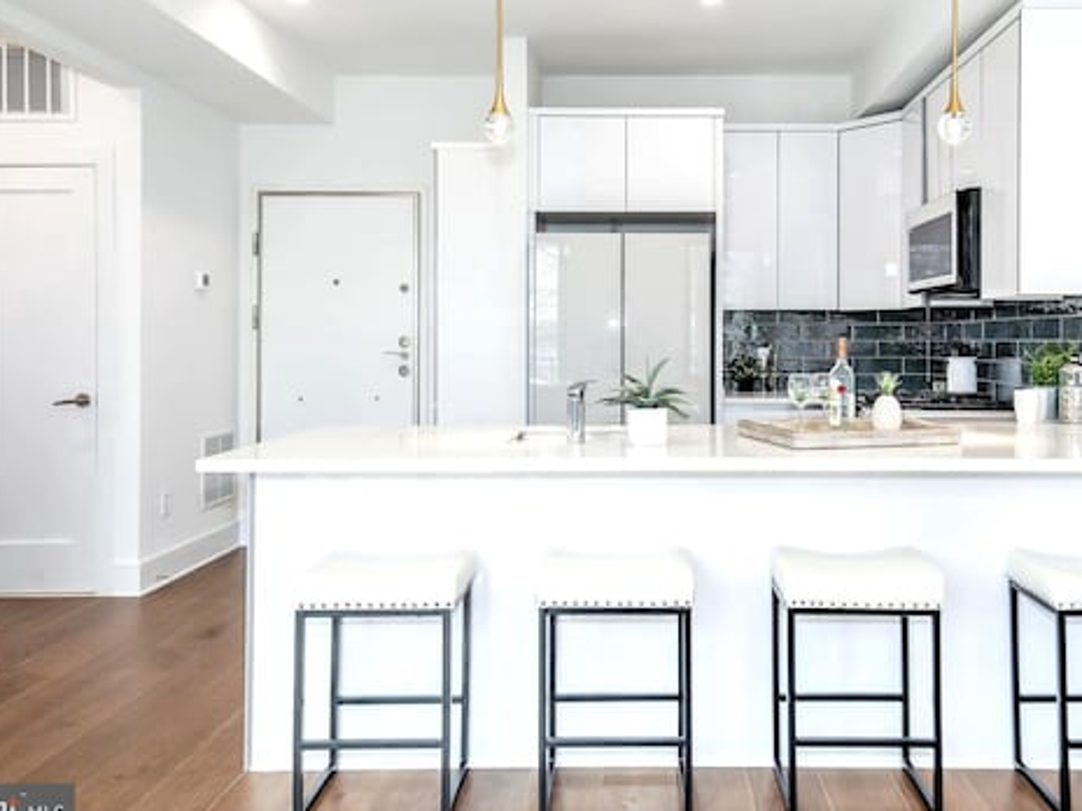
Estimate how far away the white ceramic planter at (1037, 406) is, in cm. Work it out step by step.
Edges: (1013, 406), (1056, 406)
Actual size ≈ 15.4 cm
Apparent size = 1056 - 1013 = 43 px
Focal length ≈ 910 px
Distance = focal length × actual size / apparent size = 910 × 15.4 / 43 = 325.9 cm
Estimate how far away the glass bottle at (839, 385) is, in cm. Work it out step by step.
Edges: (840, 335), (840, 425)
Actual size ≈ 26.2 cm
Apparent size = 425 - 335 = 90 px
Distance = focal length × actual size / apparent size = 910 × 26.2 / 90 = 264.9 cm
